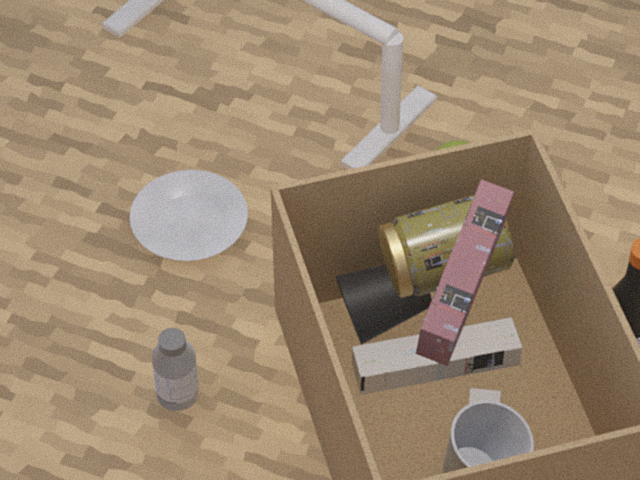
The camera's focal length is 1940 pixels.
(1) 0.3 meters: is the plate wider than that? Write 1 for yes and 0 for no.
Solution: 0
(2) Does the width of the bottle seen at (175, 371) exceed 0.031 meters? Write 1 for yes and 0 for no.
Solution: 1
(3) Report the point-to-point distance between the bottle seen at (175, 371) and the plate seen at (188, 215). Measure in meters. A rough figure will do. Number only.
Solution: 0.3
